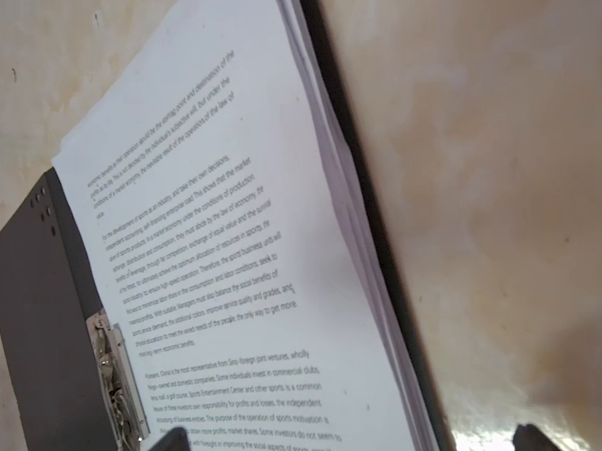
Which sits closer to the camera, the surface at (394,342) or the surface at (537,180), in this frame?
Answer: surface at (537,180)
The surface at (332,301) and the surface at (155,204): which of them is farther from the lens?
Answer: surface at (155,204)
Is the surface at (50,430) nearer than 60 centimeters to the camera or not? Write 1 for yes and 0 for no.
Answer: 1
